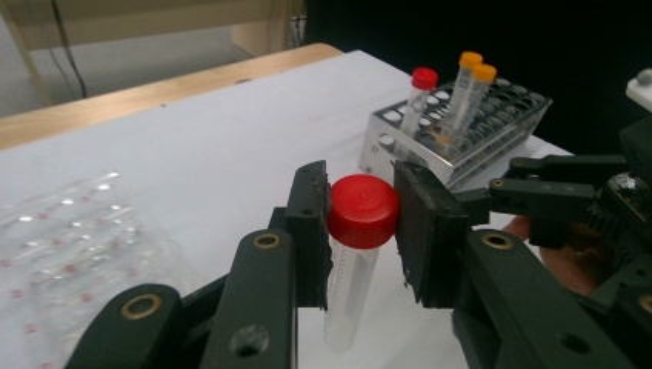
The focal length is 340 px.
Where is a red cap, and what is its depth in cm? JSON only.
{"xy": [363, 214], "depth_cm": 9.3}
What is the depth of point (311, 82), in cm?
53.8
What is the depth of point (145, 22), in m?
1.36
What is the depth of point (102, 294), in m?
0.18
